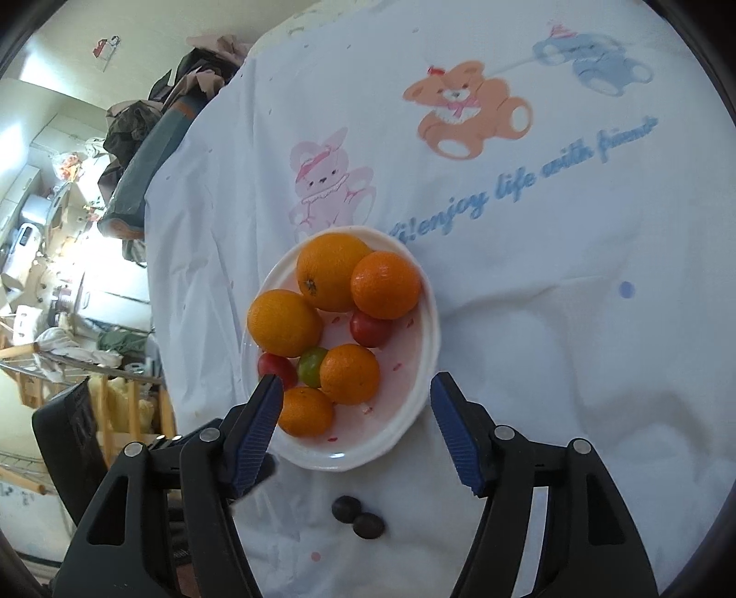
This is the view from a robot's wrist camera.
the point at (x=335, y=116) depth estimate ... 0.29 metres
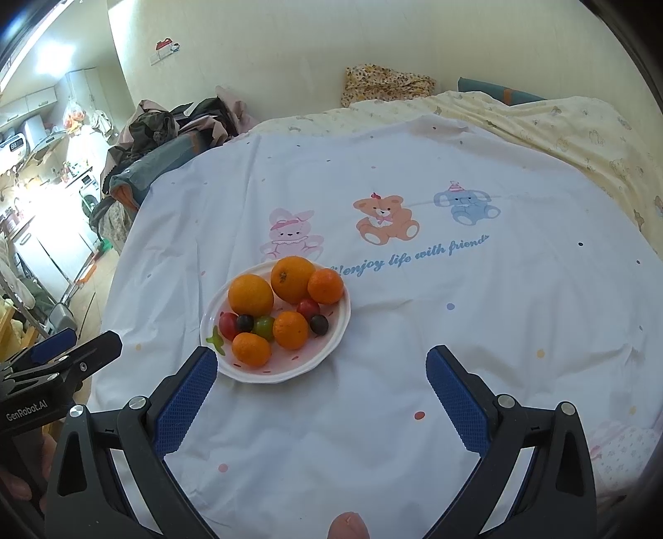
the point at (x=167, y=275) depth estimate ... 0.41 metres
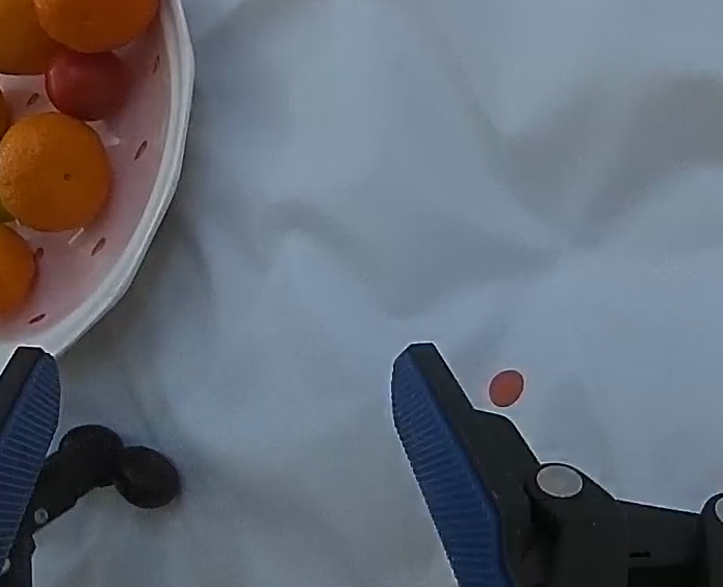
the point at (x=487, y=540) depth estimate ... 0.08 metres
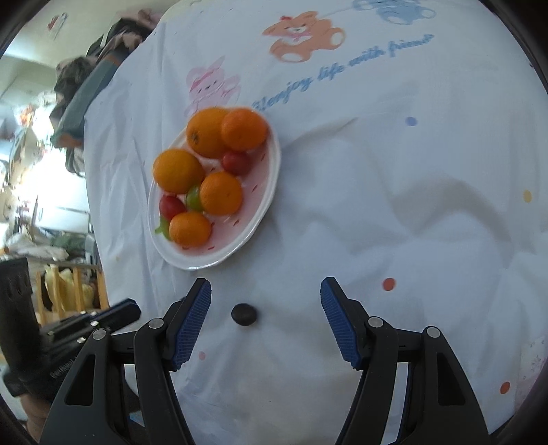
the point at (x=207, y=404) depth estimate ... 0.17 metres
